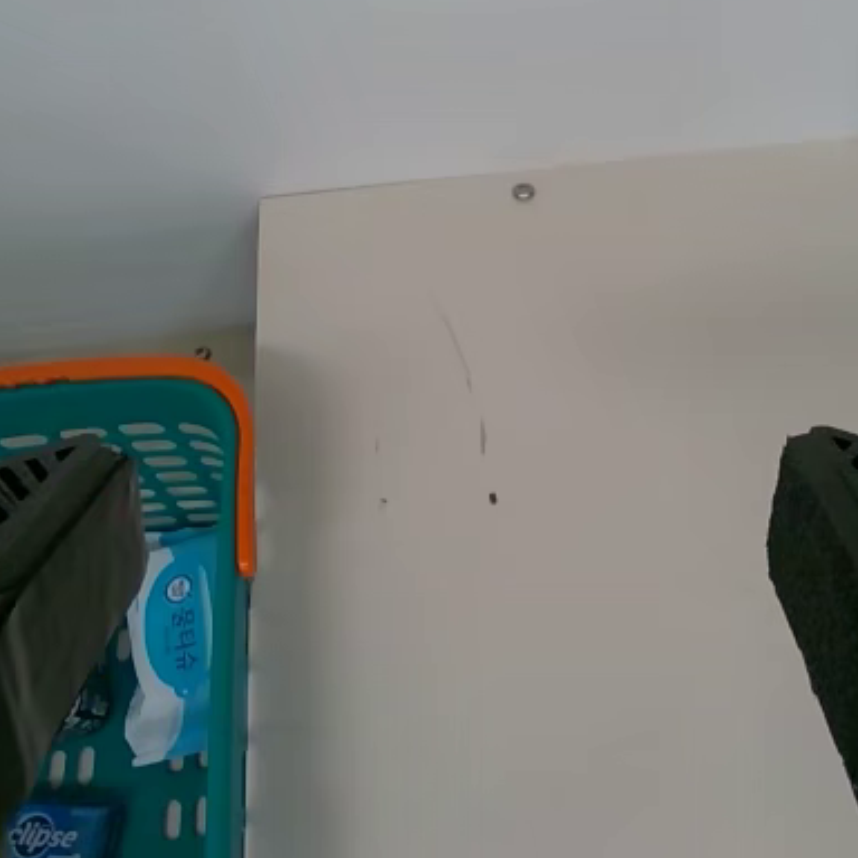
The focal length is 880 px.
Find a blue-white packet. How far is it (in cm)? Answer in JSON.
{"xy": [170, 615], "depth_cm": 52.2}
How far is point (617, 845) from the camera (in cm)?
38.5
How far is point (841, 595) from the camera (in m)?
0.093
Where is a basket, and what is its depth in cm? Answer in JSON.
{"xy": [170, 410], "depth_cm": 47.3}
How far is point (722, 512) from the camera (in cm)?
45.9
